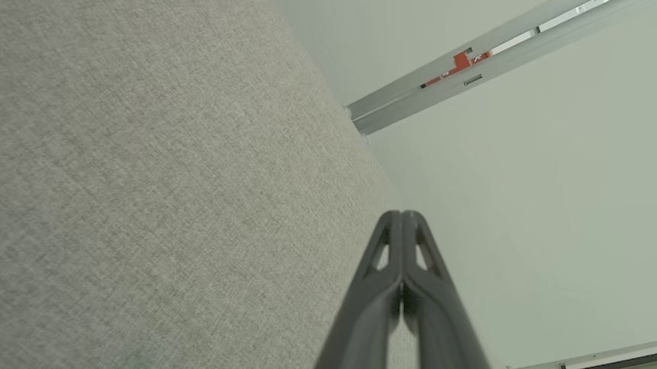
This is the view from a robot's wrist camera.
camera to the surface at (462, 214) distance pls
Answer: 83.1cm.
Give me the range from the camera to the surface at (555, 222).
Answer: 77.2cm.
Tell which is farther away: the surface at (623, 96) or the surface at (93, 87).
Answer: The surface at (623, 96).
In this image, which is closer: the surface at (171, 61) or the surface at (570, 275)?
Answer: The surface at (171, 61).
